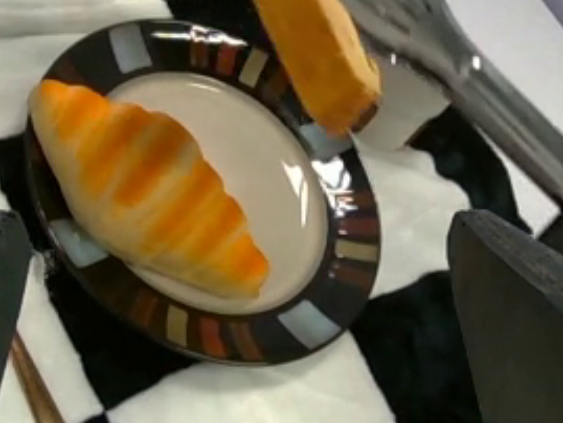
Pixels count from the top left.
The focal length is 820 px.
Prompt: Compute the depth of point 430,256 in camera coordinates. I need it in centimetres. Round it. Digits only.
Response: 55

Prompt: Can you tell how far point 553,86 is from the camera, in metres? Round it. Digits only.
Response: 0.77

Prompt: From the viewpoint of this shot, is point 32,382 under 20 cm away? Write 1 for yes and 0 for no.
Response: 0

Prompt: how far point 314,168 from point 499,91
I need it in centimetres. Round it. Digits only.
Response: 16

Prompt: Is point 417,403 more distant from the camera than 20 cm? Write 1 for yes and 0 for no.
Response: 1

